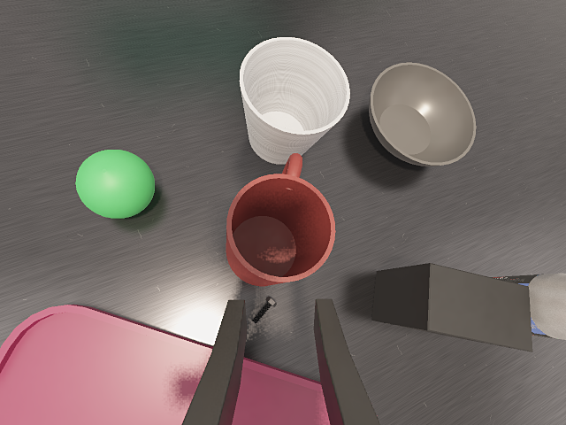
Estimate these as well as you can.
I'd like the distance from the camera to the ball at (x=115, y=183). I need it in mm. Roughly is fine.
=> It's roughly 217 mm from the lens.
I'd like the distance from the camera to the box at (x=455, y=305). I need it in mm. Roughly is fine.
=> It's roughly 211 mm from the lens.
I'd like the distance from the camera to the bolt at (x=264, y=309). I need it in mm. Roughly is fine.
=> It's roughly 258 mm from the lens.
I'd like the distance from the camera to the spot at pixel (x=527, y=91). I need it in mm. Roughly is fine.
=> It's roughly 407 mm from the lens.
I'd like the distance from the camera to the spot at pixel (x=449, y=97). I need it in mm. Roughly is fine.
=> It's roughly 339 mm from the lens.
